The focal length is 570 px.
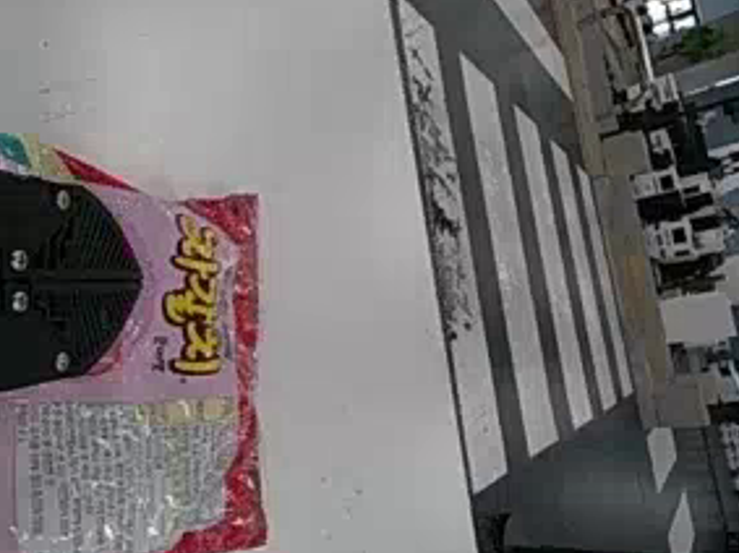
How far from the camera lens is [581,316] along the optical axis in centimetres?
452.0

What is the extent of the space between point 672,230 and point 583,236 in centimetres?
379.3

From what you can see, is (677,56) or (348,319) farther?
(677,56)

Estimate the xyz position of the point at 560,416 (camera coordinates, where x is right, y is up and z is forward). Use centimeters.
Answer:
(112.6, -83.8, 352.6)

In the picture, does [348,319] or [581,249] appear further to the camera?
[581,249]

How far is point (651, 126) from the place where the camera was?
7.732 metres

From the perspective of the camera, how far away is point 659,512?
5.727m

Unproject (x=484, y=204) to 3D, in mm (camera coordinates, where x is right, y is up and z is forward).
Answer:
(601, 384, 3110)

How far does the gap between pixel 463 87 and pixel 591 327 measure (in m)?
2.455

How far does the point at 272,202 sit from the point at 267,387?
124mm

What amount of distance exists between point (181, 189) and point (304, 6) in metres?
0.238

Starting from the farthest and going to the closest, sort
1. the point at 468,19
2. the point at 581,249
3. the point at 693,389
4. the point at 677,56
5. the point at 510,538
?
1. the point at 677,56
2. the point at 693,389
3. the point at 581,249
4. the point at 468,19
5. the point at 510,538

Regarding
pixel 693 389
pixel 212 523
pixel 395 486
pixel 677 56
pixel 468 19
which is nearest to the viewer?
pixel 212 523

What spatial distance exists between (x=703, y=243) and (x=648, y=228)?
98.1 centimetres

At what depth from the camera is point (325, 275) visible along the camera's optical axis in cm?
41.2

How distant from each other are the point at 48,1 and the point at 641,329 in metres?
6.843

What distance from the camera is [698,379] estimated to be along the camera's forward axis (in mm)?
7300

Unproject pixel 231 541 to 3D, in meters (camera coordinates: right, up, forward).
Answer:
(-0.062, -0.118, 0.247)

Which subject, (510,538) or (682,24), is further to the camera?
(682,24)

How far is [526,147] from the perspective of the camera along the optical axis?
4.114 metres

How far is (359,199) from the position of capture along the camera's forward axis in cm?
47.4

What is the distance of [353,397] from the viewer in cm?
41.3

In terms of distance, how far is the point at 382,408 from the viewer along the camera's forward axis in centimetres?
44.2
